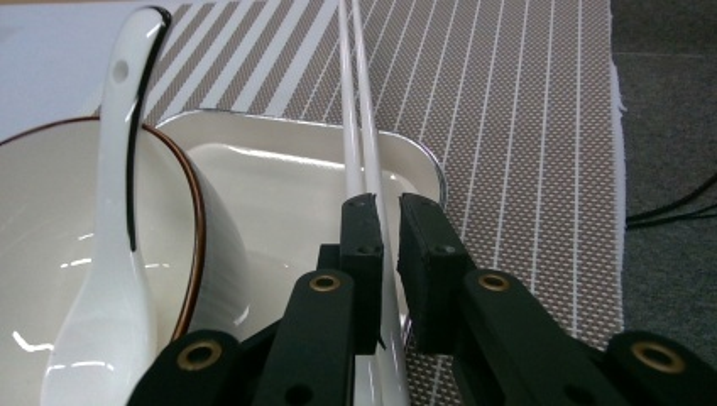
Which lies at a shorter distance from the camera: the spot at pixel (305,213) or the spot at pixel (640,19)? The spot at pixel (305,213).
depth from camera for the spot at pixel (31,317)
Answer in meters. 0.121 metres.
Estimate the depth separation of the spot at pixel (660,315) relative to the spot at pixel (536,266). Answer in meters. 0.561 metres.
Depth check: which is nearer the camera, the spot at pixel (149,325) or the spot at pixel (494,202)? The spot at pixel (149,325).
Roughly how far is the spot at pixel (640,19) from the spot at pixel (536,266) in the actual scene, in meters? 1.343 metres.
How much distance lies between the spot at pixel (494,202) and the spot at pixel (305,213), point to point, in meters? 0.078 metres.
